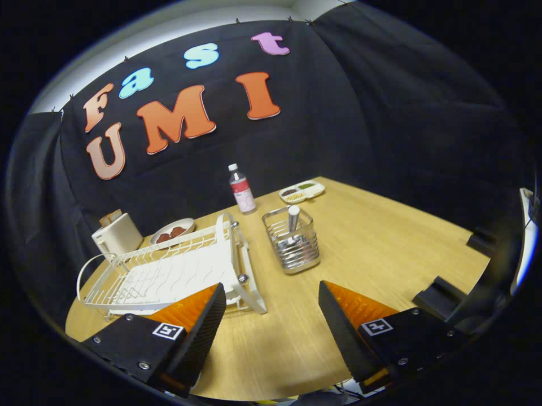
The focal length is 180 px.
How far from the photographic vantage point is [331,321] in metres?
0.10

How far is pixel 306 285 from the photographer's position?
236 millimetres

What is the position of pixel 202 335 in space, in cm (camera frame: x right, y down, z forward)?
(-3.9, 8.5, 7.2)

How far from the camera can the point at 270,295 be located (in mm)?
234

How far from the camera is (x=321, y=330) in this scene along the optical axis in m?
0.15

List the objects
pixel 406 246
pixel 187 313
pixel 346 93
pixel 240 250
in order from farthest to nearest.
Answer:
pixel 346 93
pixel 240 250
pixel 406 246
pixel 187 313

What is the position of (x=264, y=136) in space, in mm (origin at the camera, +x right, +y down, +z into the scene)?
(-28, -342, 782)

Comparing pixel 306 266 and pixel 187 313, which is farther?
pixel 306 266

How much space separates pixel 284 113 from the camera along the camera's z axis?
761 millimetres

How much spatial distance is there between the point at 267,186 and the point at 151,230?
2.179 ft

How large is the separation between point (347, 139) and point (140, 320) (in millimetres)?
975

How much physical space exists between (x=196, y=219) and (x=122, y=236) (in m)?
0.39

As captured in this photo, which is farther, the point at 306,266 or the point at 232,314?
the point at 306,266

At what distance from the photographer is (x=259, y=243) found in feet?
1.31

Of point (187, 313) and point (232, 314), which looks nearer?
point (187, 313)

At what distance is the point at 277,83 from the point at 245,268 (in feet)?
2.90

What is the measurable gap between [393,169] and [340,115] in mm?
396

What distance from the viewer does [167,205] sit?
0.80m

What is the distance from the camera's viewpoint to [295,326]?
0.545ft

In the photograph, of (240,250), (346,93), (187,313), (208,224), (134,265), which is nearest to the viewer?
(187,313)

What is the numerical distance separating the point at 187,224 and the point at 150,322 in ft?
2.19

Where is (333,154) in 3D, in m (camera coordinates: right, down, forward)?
(0.304, -0.276, 0.839)

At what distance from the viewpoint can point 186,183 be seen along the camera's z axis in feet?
2.57
